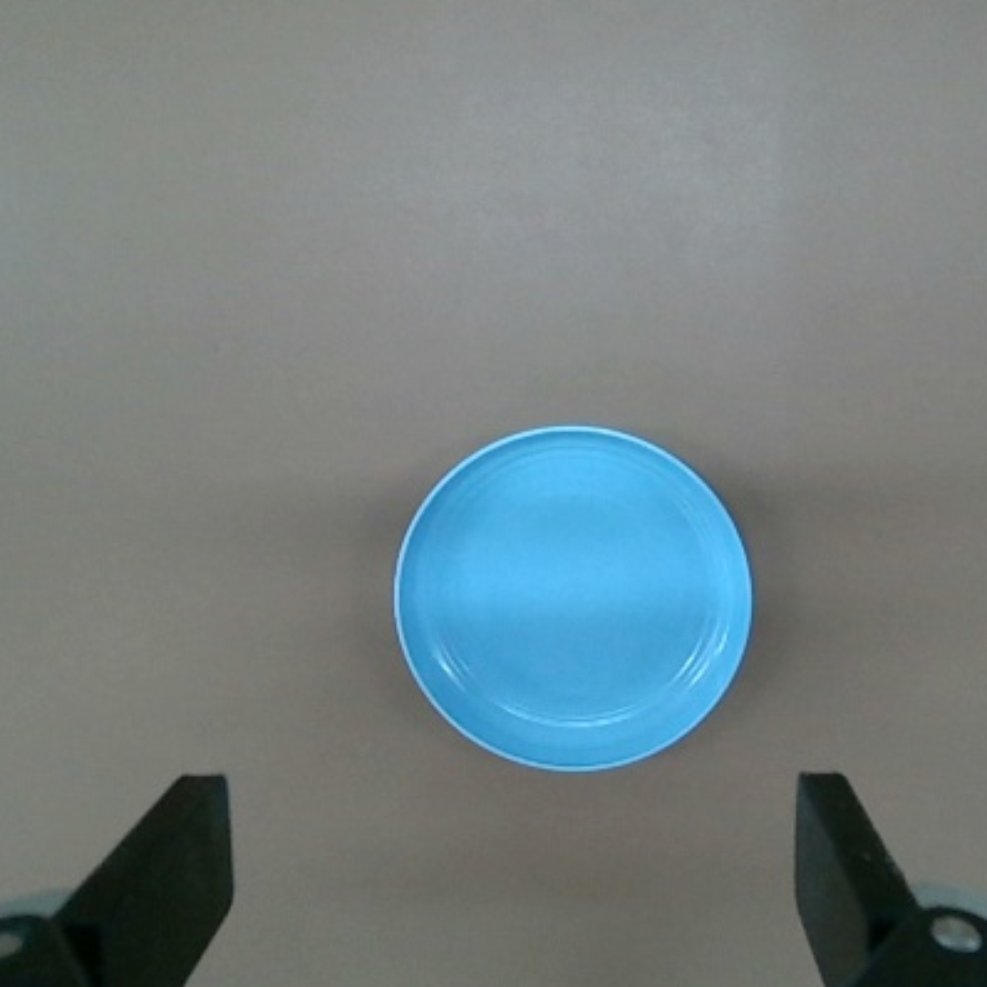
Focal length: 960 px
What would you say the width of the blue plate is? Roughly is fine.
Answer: 20 cm
